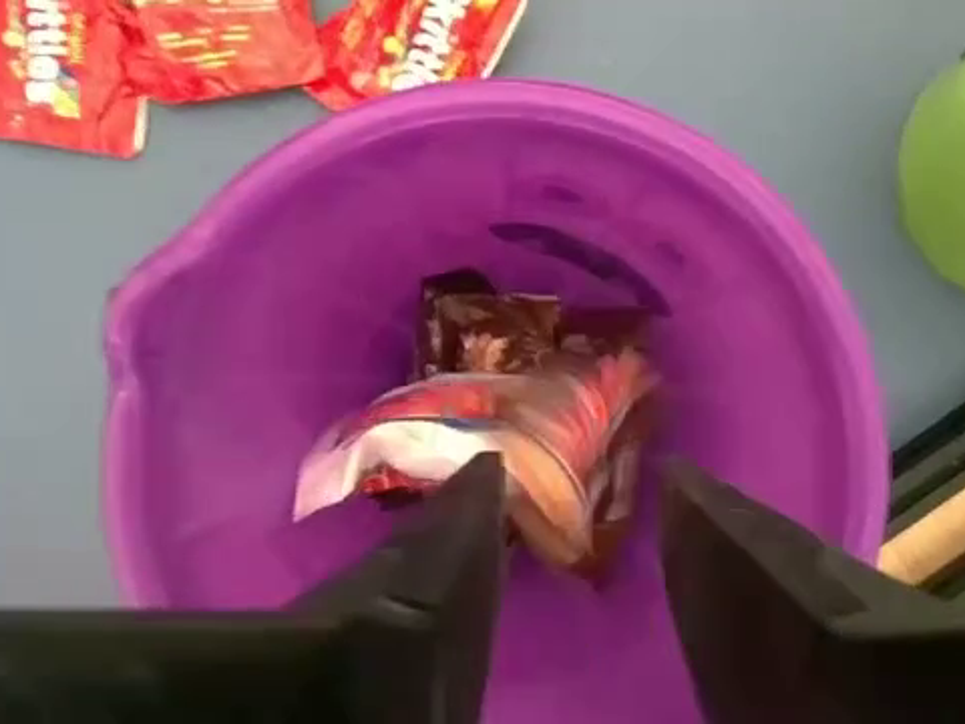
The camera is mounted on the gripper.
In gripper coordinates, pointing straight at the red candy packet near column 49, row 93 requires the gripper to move up.
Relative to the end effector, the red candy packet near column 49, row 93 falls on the left.
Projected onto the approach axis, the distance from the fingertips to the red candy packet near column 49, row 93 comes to 178 millimetres.
